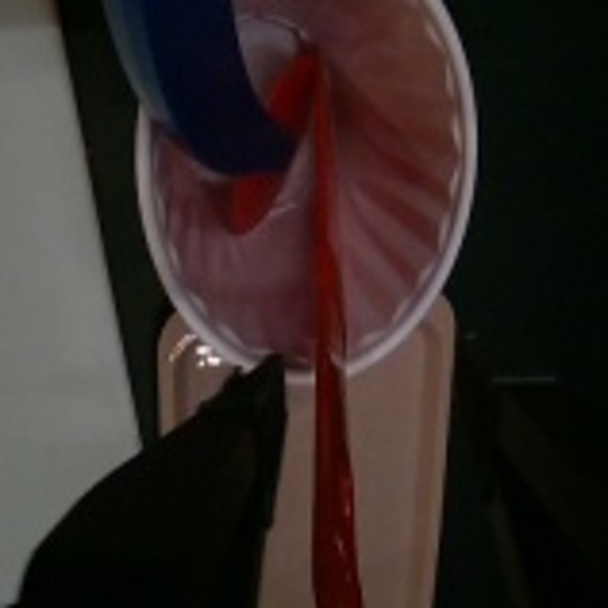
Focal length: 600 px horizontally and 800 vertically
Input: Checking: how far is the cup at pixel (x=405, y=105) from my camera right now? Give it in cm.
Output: 21.6cm
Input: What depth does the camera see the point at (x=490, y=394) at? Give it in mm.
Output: 119mm
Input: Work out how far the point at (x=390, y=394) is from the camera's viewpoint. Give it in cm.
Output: 33.2cm
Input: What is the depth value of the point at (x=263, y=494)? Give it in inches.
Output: 4.9in
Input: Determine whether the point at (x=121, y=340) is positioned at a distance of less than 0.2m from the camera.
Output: No
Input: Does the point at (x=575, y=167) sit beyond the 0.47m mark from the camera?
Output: No
